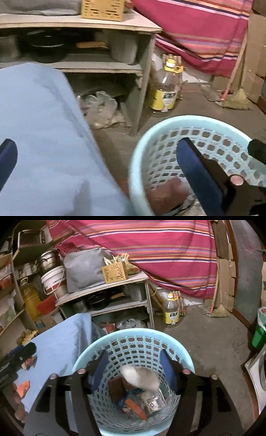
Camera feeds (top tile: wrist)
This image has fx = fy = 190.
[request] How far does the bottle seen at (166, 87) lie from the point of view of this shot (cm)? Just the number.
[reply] 107.6
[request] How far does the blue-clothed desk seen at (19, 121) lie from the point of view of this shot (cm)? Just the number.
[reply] 27.4
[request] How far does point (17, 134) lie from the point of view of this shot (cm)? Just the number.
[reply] 25.4
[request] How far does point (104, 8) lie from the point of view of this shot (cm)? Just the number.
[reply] 61.6
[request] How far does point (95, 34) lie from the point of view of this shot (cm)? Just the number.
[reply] 82.3
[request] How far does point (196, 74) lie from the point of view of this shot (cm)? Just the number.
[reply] 148.8
